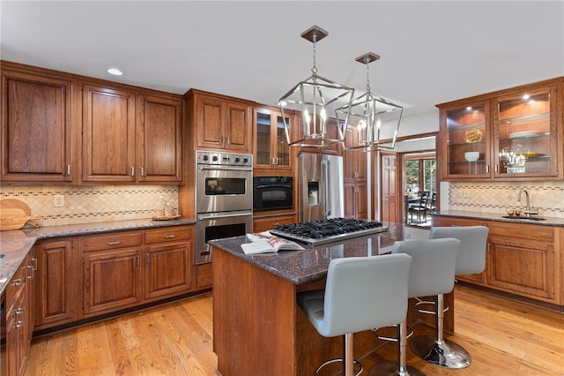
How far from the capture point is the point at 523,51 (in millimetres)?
2396

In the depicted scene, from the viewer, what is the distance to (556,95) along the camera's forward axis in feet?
10.1

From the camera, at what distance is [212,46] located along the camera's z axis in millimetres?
2264

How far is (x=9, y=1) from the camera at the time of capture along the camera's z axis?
169 cm

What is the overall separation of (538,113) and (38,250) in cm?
530

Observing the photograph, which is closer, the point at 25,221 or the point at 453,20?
the point at 453,20

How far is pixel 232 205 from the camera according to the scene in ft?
11.6

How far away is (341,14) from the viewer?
1.84 m

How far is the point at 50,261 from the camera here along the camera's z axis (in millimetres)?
2492

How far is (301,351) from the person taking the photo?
1.67 meters

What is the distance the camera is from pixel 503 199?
375cm

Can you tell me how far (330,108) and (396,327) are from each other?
295 cm

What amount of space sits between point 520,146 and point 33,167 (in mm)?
5278

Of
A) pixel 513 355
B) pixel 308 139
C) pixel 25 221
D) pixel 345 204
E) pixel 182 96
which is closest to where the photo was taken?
pixel 308 139

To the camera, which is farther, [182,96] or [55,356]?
[182,96]

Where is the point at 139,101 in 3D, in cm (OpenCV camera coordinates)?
(-160, -97, 320)

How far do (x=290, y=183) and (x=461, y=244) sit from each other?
2406 mm

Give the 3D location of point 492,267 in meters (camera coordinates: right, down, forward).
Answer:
(2.44, 0.93, 3.30)

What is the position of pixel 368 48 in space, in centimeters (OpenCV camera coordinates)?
(70, -113, 230)

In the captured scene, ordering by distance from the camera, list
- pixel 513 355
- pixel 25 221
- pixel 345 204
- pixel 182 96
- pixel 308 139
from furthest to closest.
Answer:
pixel 345 204, pixel 182 96, pixel 25 221, pixel 513 355, pixel 308 139

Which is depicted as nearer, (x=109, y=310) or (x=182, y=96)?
(x=109, y=310)

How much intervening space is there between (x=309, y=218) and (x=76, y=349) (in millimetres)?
2962

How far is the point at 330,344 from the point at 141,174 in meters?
2.62
